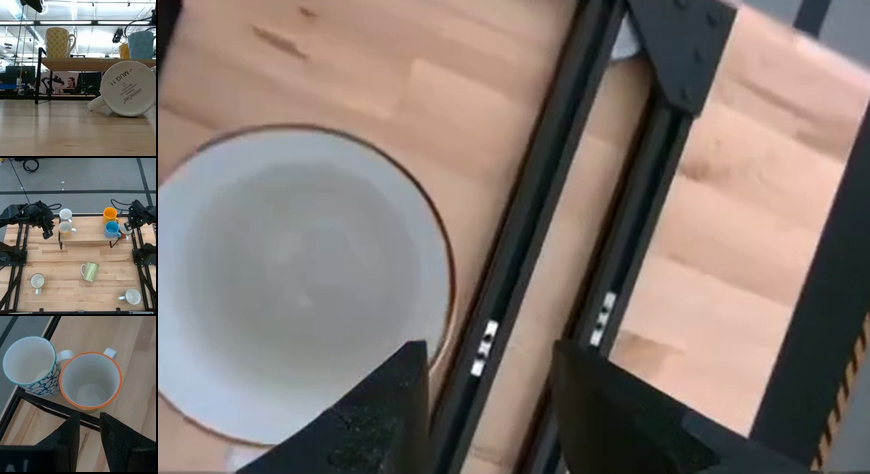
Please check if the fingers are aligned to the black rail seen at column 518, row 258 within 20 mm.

no

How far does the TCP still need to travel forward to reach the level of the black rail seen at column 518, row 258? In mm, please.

165

